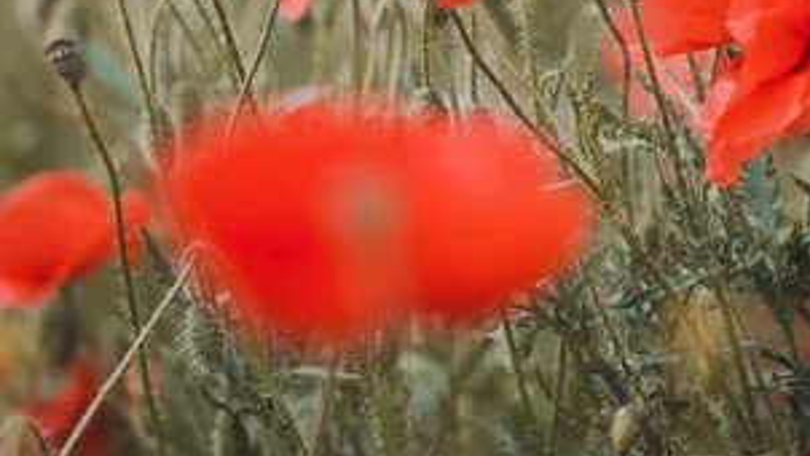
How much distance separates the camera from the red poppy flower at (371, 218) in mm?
Around 511mm
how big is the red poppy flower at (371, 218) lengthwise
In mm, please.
Around 65mm
